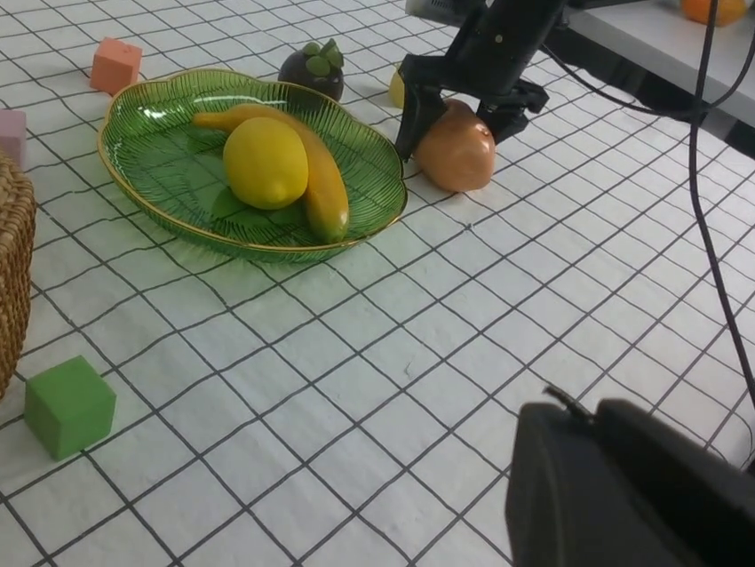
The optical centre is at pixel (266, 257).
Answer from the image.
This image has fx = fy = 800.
<question>Measured from the camera, what are the coordinates of the mangosteen along x right, y down, z forward? Please use cm.</question>
<answer>(4.0, -17.7, 74.8)</answer>
